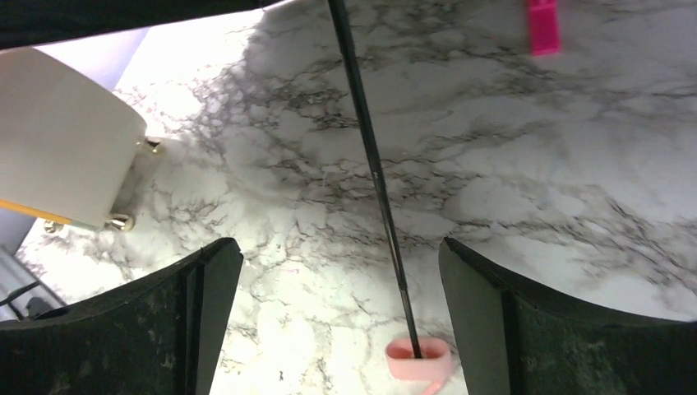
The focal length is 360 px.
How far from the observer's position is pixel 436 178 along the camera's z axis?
14.50 inches

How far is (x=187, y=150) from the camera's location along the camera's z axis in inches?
21.10

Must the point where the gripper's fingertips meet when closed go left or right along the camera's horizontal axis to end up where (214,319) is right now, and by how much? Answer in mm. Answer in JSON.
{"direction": "left", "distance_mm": 42}

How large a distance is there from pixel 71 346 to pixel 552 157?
0.365 m

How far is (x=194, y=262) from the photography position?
0.111m

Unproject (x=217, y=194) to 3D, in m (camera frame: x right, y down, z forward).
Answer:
(-0.180, -0.007, 0.481)

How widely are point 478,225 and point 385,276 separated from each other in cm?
10.2

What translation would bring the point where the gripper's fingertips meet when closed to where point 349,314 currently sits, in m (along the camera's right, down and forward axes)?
(0.004, 0.096, 0.206)

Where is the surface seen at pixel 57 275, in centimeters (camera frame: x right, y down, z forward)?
(-46.6, 11.9, 55.9)

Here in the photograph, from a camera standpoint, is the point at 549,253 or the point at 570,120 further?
the point at 570,120

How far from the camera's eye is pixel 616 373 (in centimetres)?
5.4

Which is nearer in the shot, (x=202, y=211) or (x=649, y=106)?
(x=649, y=106)

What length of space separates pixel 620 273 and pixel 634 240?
1.17 inches

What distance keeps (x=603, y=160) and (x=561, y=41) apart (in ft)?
0.454

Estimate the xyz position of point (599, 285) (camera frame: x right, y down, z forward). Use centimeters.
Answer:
(20.1, 6.9, 28.4)

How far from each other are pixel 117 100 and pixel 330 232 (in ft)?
1.096

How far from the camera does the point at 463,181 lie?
35.6 centimetres

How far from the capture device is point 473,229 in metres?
0.336

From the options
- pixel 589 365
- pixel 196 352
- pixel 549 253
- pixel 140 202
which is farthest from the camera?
pixel 140 202

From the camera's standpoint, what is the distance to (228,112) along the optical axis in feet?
1.732

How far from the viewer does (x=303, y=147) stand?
449 mm

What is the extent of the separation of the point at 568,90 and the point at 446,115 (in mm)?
117

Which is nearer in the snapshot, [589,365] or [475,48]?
[589,365]

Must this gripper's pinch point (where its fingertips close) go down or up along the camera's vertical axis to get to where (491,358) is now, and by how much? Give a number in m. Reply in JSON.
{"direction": "down", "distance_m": 0.023}

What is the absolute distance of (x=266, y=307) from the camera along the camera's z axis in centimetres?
39.5

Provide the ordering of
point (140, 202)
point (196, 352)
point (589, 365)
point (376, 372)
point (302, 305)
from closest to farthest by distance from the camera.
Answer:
1. point (589, 365)
2. point (196, 352)
3. point (376, 372)
4. point (302, 305)
5. point (140, 202)

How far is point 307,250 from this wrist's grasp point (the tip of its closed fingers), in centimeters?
25.5
